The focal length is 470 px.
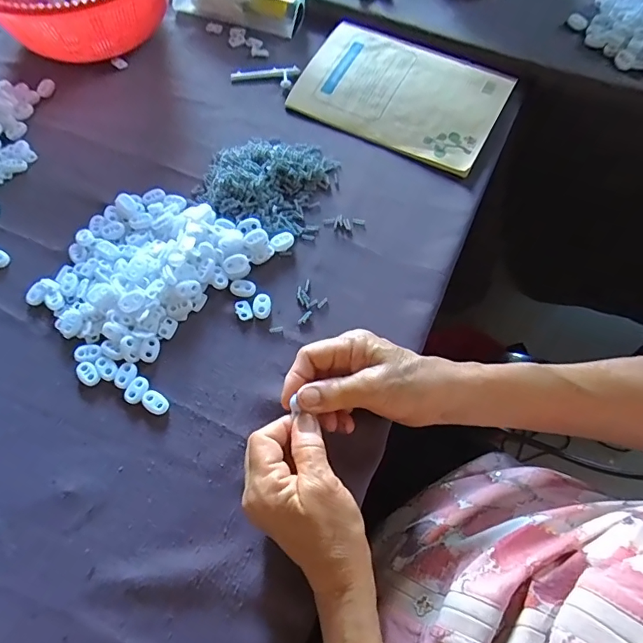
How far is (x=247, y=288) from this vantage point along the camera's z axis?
41.5cm

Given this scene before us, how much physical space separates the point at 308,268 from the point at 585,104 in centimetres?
37.3

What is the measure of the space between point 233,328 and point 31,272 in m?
0.198

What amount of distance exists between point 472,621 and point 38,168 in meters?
0.546

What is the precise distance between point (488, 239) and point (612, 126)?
0.282 meters

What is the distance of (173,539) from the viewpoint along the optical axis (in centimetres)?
32.0

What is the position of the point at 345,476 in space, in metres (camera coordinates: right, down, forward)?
(0.018, 0.120, 0.350)

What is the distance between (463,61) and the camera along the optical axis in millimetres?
549

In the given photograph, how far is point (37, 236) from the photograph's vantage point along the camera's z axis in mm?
444

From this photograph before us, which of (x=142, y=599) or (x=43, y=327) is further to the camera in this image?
(x=43, y=327)

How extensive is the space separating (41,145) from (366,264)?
1.196 feet

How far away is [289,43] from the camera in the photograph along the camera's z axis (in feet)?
1.912

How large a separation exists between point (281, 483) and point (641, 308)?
77.4cm

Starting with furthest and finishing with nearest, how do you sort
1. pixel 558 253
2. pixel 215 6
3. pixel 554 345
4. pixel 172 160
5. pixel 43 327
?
pixel 554 345 > pixel 558 253 > pixel 215 6 > pixel 172 160 > pixel 43 327

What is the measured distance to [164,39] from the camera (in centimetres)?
58.0

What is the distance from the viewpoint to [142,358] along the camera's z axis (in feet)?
1.252

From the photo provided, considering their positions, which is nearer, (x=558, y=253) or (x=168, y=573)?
(x=168, y=573)

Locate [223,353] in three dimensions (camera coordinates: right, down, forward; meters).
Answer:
(-0.083, 0.029, 0.391)

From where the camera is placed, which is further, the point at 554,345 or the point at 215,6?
the point at 554,345

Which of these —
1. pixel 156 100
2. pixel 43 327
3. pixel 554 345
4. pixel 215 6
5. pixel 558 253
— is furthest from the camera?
pixel 554 345

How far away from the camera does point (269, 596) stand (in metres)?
0.305

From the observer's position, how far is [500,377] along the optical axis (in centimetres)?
32.8

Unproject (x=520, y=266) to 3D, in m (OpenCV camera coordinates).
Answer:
(0.351, -0.093, 0.851)
